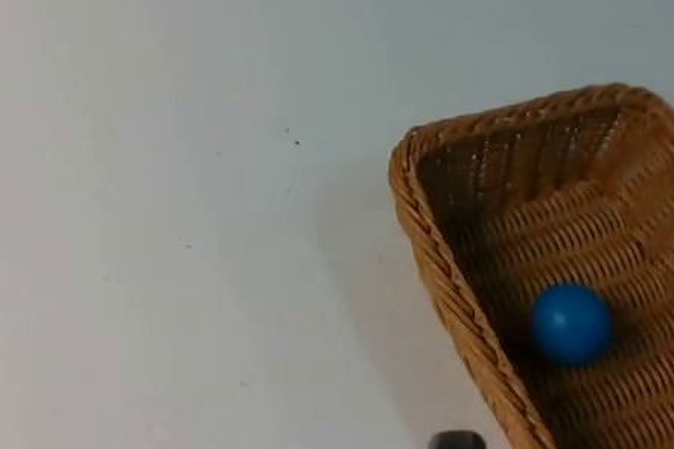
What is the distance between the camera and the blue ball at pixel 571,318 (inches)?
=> approx. 18.9 inches
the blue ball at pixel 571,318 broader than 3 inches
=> no
